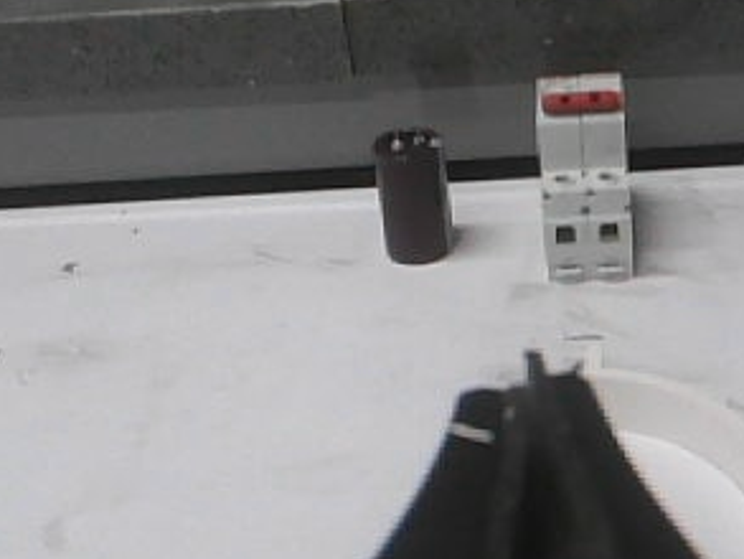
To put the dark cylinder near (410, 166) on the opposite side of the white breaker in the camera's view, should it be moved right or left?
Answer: right
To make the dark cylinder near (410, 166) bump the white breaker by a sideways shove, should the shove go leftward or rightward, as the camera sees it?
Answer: rightward
